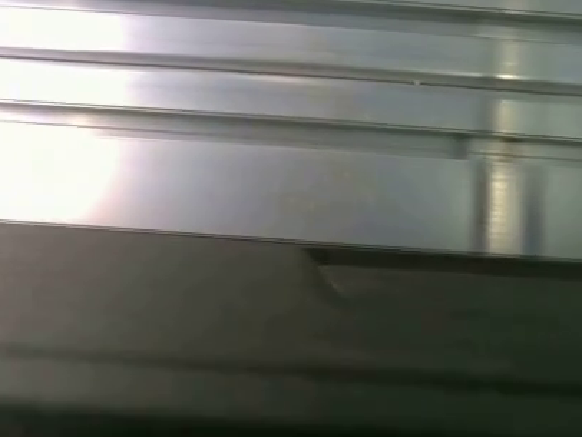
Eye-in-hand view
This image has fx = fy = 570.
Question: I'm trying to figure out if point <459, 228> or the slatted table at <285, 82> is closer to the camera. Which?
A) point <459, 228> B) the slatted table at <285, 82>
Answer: B

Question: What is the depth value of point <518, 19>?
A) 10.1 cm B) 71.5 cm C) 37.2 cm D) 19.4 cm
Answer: D

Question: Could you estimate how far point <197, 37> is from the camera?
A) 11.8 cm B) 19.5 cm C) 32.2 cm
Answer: B

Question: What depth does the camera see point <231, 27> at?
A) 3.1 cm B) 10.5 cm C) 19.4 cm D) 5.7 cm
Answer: C

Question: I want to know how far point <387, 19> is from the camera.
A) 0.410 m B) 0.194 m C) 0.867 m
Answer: B

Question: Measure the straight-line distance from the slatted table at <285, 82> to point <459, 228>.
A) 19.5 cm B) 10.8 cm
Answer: B

